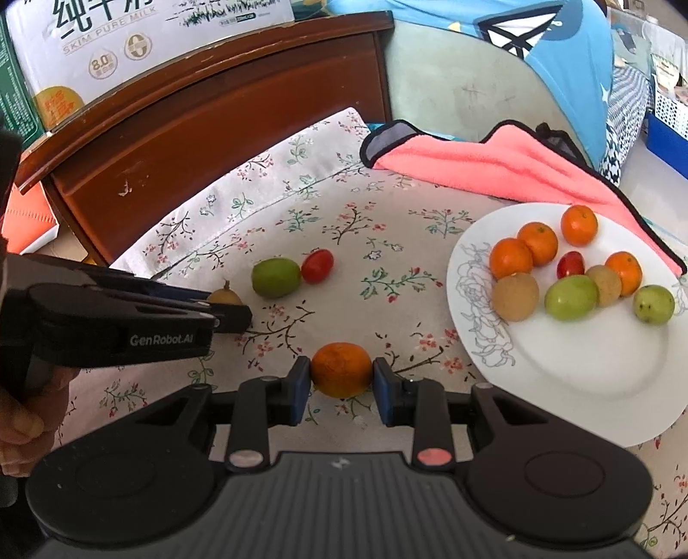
the spot at pixel (362,371) to the tangerine at (341,368) dist	0.9 cm.
true distance the spot at pixel (268,142) to the headboard at (193,120)	9.9 cm.
the plate at (580,379) to the spot at pixel (383,432) straight line	11.8 cm.
depth at the plate at (580,379)	14.0 cm.
the tangerine at (341,368) depth value	13.2 cm.
the spot at pixel (538,155) depth	24.7 cm.
measured depth of the headboard at (193,120)	27.6 cm.
dist the spot at pixel (308,192) to the spot at pixel (438,400)	29.1 cm.
